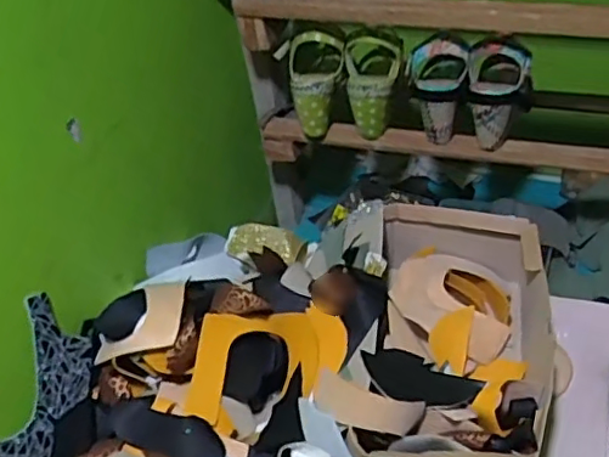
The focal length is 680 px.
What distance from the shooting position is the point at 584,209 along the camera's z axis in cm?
112.5

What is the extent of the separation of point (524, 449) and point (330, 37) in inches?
23.98

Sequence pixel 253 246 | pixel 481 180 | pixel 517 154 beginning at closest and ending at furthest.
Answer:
pixel 253 246 < pixel 517 154 < pixel 481 180

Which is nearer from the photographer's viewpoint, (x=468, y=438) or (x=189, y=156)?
(x=468, y=438)

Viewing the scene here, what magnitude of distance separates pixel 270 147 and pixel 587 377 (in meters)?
0.581

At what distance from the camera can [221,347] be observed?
75.4 cm

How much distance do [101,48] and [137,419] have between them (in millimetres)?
475

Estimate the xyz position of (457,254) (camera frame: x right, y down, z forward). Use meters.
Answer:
(0.201, 0.034, 0.874)

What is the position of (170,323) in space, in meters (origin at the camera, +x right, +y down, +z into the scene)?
(-0.147, 0.108, 0.777)

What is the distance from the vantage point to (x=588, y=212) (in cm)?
111.7

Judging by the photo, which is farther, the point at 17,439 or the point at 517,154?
the point at 517,154

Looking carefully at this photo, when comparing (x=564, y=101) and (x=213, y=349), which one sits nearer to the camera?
(x=213, y=349)

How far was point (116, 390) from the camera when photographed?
0.790 meters

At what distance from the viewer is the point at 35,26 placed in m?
0.767

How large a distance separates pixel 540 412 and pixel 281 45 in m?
0.616

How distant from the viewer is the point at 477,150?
0.959 m

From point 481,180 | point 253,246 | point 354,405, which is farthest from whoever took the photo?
point 481,180

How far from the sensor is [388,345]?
74.4 cm

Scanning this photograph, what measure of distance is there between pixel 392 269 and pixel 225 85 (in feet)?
1.464

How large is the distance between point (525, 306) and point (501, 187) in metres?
0.534

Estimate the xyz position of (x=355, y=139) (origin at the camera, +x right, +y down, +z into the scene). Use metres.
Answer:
(0.078, -0.131, 1.014)

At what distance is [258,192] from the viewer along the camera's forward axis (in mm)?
1285

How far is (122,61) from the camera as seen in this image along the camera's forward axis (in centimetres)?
95.1
